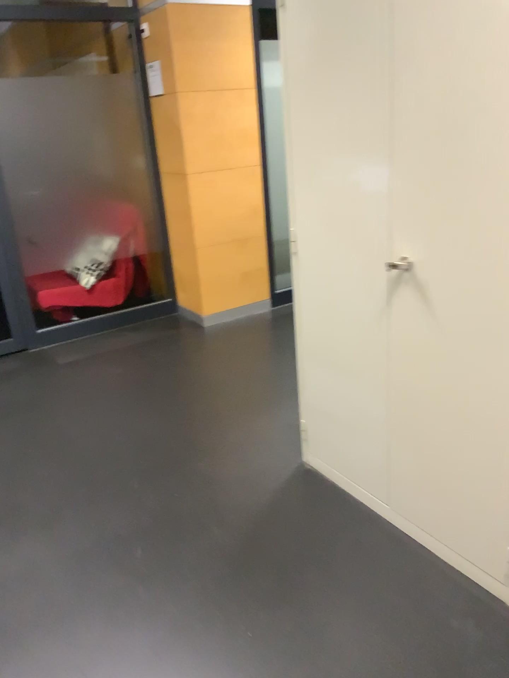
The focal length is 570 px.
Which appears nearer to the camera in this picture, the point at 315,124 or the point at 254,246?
the point at 315,124

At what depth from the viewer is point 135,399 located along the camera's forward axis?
10.1ft

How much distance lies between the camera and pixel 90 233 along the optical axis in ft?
13.2

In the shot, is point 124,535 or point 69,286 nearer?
point 124,535

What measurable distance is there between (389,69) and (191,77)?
242 centimetres

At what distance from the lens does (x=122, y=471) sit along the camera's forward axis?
8.02 feet

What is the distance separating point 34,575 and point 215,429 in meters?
1.05

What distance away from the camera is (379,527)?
1.99 metres

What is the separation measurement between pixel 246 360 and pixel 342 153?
1.91 meters

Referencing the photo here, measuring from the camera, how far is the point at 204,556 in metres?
1.93

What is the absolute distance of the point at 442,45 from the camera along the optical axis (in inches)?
53.6

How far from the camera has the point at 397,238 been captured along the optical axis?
165 centimetres

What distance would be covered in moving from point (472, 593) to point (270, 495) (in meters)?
0.80

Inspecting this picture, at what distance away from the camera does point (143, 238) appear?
430 centimetres

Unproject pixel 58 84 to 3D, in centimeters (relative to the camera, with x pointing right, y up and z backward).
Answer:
(-126, 160, -366)

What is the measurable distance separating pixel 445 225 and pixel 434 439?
0.66m

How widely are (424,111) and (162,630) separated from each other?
63.7 inches

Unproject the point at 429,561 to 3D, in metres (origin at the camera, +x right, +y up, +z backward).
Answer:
(0.57, -0.74, -1.82)

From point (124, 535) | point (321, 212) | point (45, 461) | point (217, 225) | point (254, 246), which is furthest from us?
point (254, 246)

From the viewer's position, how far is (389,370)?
1823 mm

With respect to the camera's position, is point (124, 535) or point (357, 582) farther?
point (124, 535)

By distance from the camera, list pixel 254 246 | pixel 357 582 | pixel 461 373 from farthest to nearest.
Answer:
pixel 254 246 > pixel 357 582 > pixel 461 373

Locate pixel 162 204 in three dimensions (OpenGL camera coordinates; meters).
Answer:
(-0.68, 0.95, -4.21)
